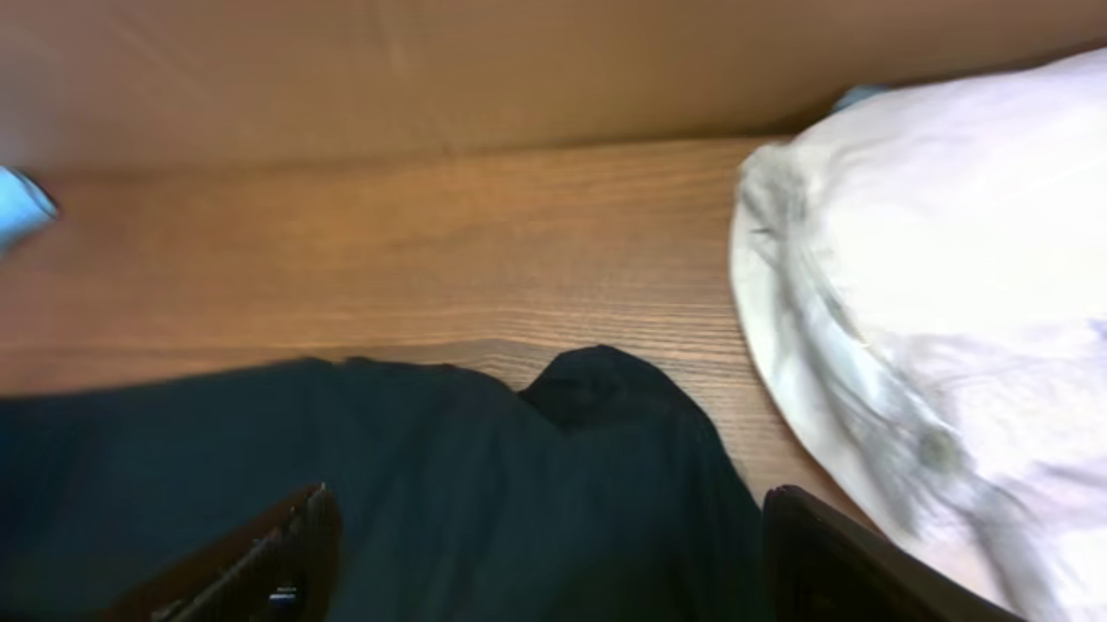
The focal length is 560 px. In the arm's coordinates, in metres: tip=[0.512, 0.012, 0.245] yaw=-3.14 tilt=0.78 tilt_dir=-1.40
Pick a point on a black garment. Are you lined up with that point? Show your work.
Black garment: pixel (547, 503)
Spot straight below the gripper: (618, 508)
Gap right in the picture ≈ -0.042 m
Gap up in the picture ≈ 0.002 m
Picture right, in the arm's axes = (cos(yaw), sin(yaw)) = (cos(-3.14), sin(-3.14)) = (-1.000, -0.002)
Picture up, in the arm's axes = (-sin(yaw), cos(yaw)) = (0.002, -1.000)
Move = gap right × picture right + gap up × picture up = -0.042 × (-1.000, -0.002) + 0.002 × (0.002, -1.000) = (0.042, -0.002) m
New position = tip + move = (0.512, 0.012) + (0.042, -0.002) = (0.554, 0.010) m
Distance to move = √(0.042² + (-0.002)²) = 0.042 m
Lined up (within 0.02 m)? 0.042 ≥ 0.02, so no
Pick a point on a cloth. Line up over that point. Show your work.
Cloth: pixel (921, 235)
Spot straight below the gripper: (618, 508)
Gap right in the picture ≈ 0.147 m
Gap up in the picture ≈ 0.121 m
Picture right, in the arm's axes = (cos(yaw), sin(yaw)) = (cos(-3.14), sin(-3.14)) = (-1.000, -0.002)
Picture up, in the arm's axes = (-sin(yaw), cos(yaw)) = (0.002, -1.000)
Move = gap right × picture right + gap up × picture up = 0.147 × (-1.000, -0.002) + 0.121 × (0.002, -1.000) = (-0.147, -0.121) m
New position = tip + move = (0.512, 0.012) + (-0.147, -0.121) = (0.365, -0.109) m
Distance to move = √((-0.147)² + (-0.121)²) = 0.190 m
Lined up to begin with (within 0.02 m)? 0.190 ≥ 0.02, so no
